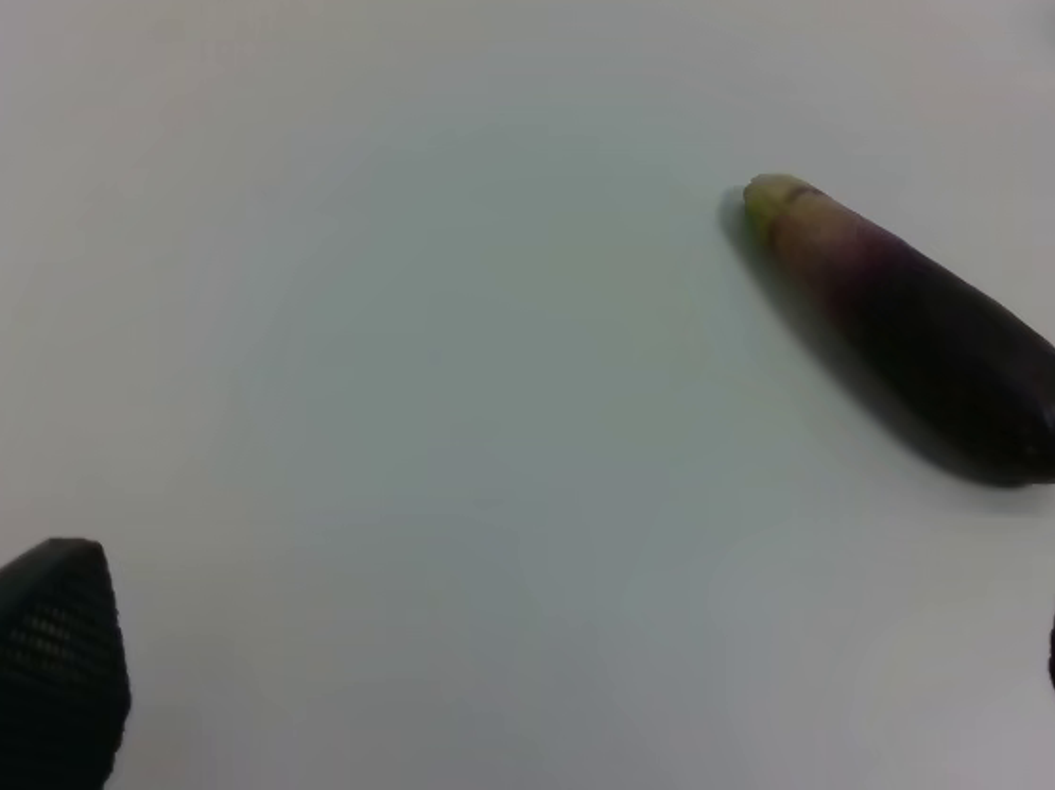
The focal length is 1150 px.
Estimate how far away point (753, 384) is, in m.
0.41
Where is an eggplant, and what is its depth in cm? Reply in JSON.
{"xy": [927, 335], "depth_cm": 39.2}
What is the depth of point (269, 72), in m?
0.49
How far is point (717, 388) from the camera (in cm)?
41.2
